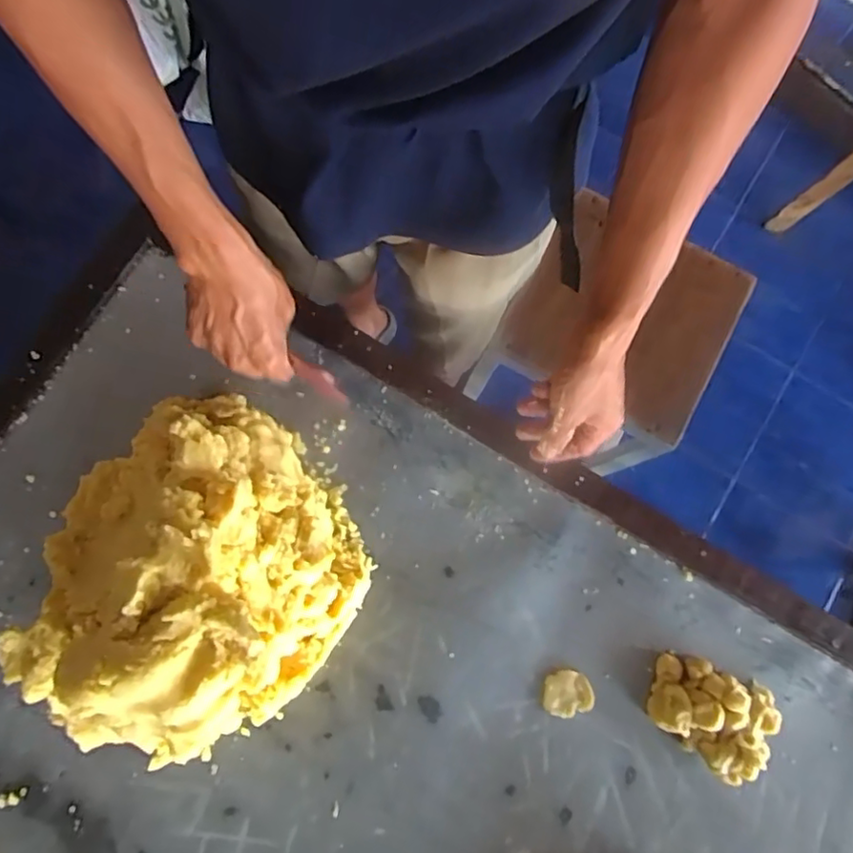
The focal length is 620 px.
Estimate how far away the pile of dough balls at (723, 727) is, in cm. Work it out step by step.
Edges: (647, 694), (770, 751)
True size ≈ 12.8 cm
Size in the image = √((770 − 647)² + (751 − 694)²) = 136 px
Depth = focal length × true size ÷ size in the image = 620 × 12.8 ÷ 136 = 58.4 cm
